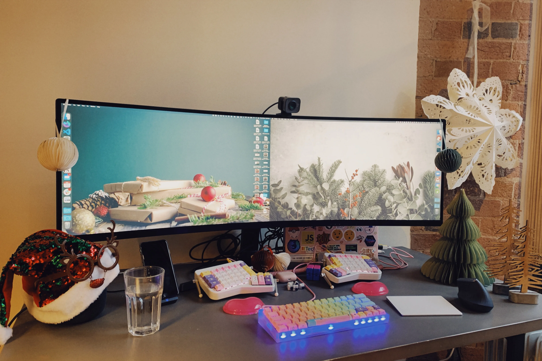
Operator: 0.33 m of clearance, enough for the reindeer antler glasses? Format: JSON
Robot: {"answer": true}
Operator: depth from camera for the reindeer antler glasses
(in meters) Format: JSON
Robot: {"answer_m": 1.05}
Operator: Check which is bigger: the rainbow keyboard located at (319, 317) or the white paper snowflake star. Format: JSON
Robot: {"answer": "white paper snowflake star"}
Operator: How big is the ultrawide curved monitor located at (243, 169) along its longest side? (in meters) Format: JSON
Robot: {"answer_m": 1.16}
Operator: What is the true 3D distance from the rainbow keyboard located at (319, 317) to the reindeer antler glasses located at (87, 258)? (in meters) Format: JSON
Robot: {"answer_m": 0.54}
